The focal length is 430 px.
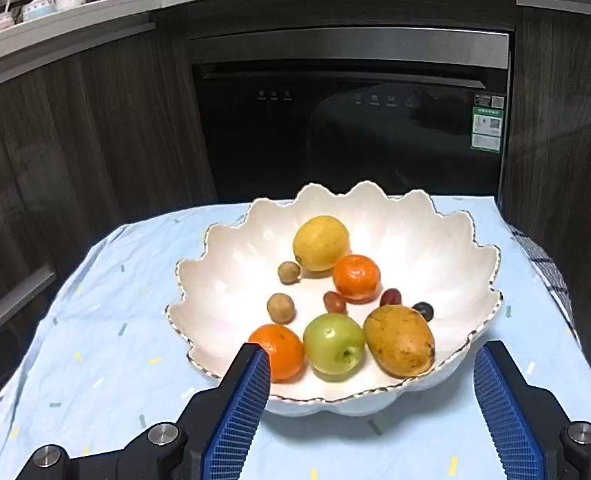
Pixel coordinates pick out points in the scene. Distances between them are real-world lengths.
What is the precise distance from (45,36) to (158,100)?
11.25 inches

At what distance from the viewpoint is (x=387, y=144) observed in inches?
24.94

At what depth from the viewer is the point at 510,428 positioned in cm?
7.9

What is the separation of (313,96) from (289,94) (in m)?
0.047

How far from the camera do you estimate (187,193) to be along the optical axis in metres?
0.907

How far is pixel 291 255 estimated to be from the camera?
0.452m

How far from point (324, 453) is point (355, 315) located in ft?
0.456

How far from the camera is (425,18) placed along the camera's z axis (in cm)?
49.4

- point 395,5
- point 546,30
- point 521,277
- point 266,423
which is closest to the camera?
point 266,423

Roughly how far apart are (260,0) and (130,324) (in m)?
0.520

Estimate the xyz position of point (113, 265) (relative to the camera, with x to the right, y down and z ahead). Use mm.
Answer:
(-233, 32, 508)

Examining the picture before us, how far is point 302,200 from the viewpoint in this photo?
1.532ft

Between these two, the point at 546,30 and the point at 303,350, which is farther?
the point at 546,30

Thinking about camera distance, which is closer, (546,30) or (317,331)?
(317,331)

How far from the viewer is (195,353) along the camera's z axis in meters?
0.301

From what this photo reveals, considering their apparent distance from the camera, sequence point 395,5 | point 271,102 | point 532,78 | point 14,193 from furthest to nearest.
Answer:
point 271,102, point 14,193, point 395,5, point 532,78

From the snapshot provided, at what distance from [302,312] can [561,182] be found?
40.5 cm

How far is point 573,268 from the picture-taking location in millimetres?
558

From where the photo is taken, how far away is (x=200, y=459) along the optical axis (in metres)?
0.074

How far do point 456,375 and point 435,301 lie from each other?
3.15 inches

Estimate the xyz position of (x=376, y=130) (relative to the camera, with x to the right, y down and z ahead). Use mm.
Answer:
(121, -169, 630)

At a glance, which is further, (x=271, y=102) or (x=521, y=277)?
(x=271, y=102)

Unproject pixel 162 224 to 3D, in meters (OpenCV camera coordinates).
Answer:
(-0.188, -0.021, 0.580)
